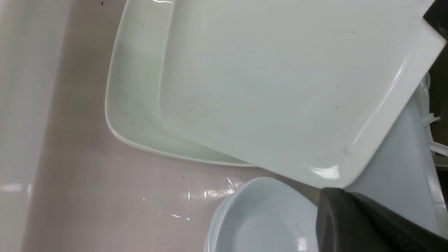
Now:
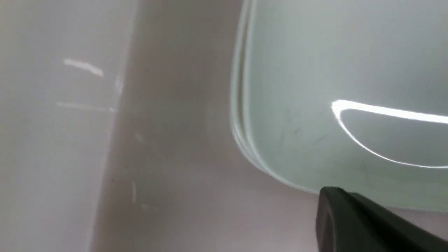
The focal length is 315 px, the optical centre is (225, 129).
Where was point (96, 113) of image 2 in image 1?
[45, 125]
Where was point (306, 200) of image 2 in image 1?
[162, 166]
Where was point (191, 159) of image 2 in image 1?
[95, 147]
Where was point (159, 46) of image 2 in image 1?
[79, 96]
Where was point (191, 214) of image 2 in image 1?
[96, 175]
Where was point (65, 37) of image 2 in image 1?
[32, 93]
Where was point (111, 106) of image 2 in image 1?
[53, 123]
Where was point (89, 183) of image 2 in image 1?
[40, 159]
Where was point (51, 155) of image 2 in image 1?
[21, 145]
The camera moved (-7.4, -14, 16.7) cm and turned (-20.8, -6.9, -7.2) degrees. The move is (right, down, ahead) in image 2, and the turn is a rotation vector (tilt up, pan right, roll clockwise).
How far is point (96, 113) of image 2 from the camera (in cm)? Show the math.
Same point in image 1: (45, 125)
Lens distortion: small
Corrected for the turn = (45, 125) rotated by (20.8, 6.9, 7.2) degrees = (89, -13)
Shift in y = -13 − 113 = -126 px
Pixels from centre = -13 − 129 = -142 px
Depth = (focal length × move down − pixels from centre × move ahead) ÷ shift = (315 × (-14) − (-142) × 16.7) ÷ (-126) = (-4410 − (-2371.4)) ÷ (-126) = -2038.6 ÷ (-126) = 16.2 cm
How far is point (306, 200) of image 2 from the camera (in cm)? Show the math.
Same point in image 1: (162, 166)
Lens distortion: small
Corrected for the turn = (162, 166) rotated by (20.8, 6.9, 7.2) degrees = (203, 44)
Shift in y = 44 − 200 = -156 px
Pixels from centre = 44 − 129 = -85 px
Depth = (focal length × move down − pixels from centre × move ahead) ÷ shift = (315 × (-14) − (-85) × 16.7) ÷ (-156) = (-4410 − (-1419.5)) ÷ (-156) = -2990.5 ÷ (-156) = 19.2 cm
